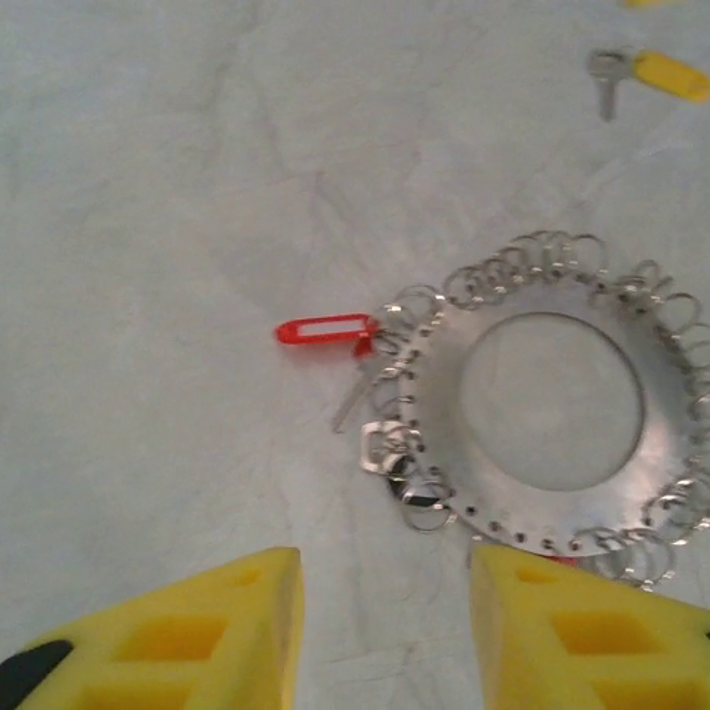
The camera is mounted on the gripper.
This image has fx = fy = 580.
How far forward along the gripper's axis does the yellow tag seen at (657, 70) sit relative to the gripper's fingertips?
12.2 inches
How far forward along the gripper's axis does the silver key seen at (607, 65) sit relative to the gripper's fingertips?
12.4 inches
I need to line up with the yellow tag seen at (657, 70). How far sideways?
6.4 inches right
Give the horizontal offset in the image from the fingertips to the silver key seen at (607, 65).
5.3 inches right
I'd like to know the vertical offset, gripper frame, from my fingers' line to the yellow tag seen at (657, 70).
3.0 inches up
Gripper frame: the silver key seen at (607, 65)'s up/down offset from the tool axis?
3.1 inches up
